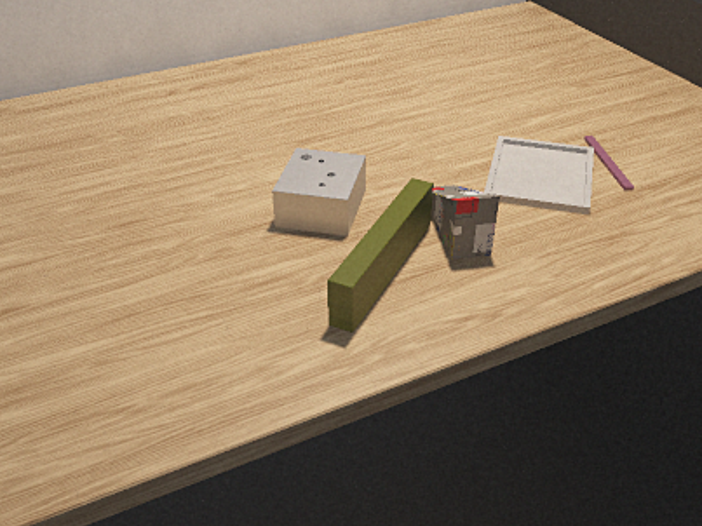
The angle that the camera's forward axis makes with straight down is 53°.
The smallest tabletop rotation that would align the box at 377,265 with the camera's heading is 26°.
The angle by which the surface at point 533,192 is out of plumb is 83°.
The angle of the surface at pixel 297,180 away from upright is 90°.
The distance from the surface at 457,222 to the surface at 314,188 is 17.4 centimeters.
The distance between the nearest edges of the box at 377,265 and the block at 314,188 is 5.2 centimeters.
